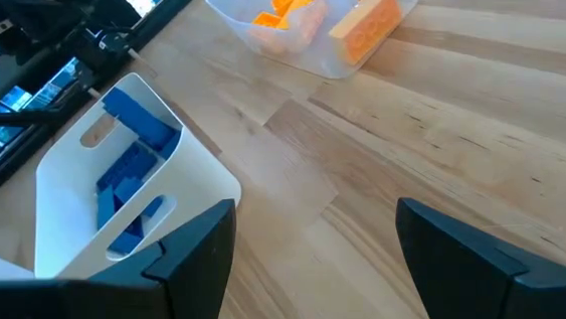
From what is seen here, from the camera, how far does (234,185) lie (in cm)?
27.7

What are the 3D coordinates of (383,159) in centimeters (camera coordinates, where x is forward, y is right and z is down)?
(22.8, 7.0, 0.0)

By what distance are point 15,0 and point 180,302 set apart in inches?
19.99

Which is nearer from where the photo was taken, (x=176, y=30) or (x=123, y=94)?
(x=123, y=94)

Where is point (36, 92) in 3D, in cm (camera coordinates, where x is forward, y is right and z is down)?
(89.9, -68.3, -18.7)

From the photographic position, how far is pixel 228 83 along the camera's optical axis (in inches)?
15.52

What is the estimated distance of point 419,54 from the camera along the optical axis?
0.27 meters

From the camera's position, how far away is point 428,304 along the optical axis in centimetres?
8.6

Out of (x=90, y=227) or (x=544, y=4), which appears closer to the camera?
(x=544, y=4)

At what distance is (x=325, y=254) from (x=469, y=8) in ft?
0.76

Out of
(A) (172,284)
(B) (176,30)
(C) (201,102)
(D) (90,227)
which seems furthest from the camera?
(B) (176,30)

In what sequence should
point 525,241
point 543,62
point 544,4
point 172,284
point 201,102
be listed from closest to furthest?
point 172,284 < point 525,241 < point 543,62 < point 544,4 < point 201,102

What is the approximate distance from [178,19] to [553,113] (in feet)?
2.04

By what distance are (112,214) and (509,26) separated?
1.186ft

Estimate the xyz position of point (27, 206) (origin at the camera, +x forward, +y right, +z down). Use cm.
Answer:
(49.5, -38.8, 7.2)

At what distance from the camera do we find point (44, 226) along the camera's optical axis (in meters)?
0.26

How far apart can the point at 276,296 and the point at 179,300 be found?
0.519ft

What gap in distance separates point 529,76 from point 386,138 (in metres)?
0.10

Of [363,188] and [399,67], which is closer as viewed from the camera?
[363,188]

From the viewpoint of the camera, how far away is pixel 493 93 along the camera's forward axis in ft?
0.70

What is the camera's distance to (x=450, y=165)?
201 mm

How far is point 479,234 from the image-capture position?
0.08 meters

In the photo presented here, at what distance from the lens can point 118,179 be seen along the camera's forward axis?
35.6 centimetres
